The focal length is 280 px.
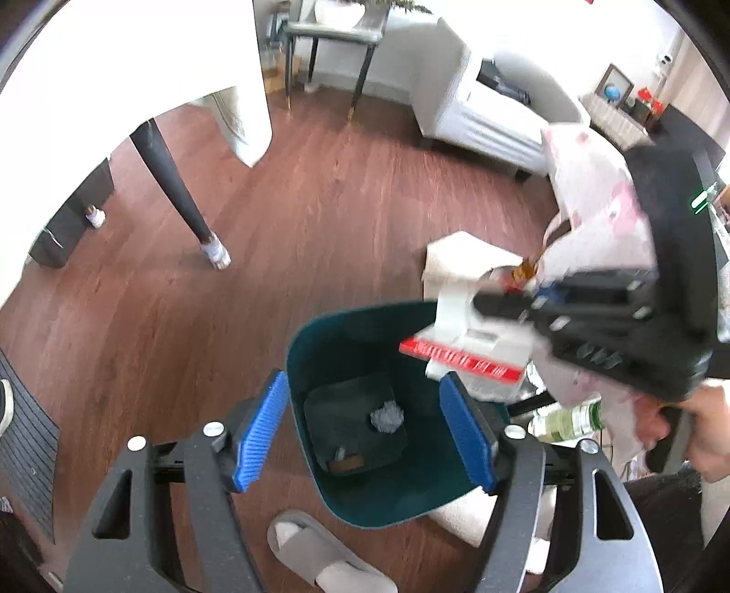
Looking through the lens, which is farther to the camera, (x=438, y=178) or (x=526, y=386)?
(x=438, y=178)

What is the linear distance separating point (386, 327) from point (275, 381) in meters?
0.260

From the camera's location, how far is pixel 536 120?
81.6cm

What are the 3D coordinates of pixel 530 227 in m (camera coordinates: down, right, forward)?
(-0.307, 0.686, 0.977)

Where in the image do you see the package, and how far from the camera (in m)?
[474,346], 0.169 m

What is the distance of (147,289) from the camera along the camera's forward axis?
532 millimetres

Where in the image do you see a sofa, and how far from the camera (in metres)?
(492, 114), 0.807 metres

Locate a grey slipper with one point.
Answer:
(314, 554)

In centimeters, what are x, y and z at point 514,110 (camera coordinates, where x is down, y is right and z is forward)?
(-75.3, 59.5, 78.8)

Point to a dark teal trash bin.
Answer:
[365, 492]

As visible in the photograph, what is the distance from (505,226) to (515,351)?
0.943 meters

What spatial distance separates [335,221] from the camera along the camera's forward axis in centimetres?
74.9

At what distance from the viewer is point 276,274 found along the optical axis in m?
0.629

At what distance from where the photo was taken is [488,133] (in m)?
0.892

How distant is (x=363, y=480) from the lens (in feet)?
1.338

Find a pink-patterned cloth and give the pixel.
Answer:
(597, 214)

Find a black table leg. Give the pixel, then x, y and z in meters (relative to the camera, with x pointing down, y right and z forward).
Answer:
(178, 195), at (-0.183, -0.317, 0.381)

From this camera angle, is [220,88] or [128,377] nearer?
[220,88]

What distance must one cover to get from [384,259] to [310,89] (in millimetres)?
1221

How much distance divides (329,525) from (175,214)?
85.9cm

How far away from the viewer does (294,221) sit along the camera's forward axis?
718mm

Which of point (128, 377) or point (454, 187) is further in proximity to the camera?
point (454, 187)

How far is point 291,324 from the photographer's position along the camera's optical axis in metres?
0.580
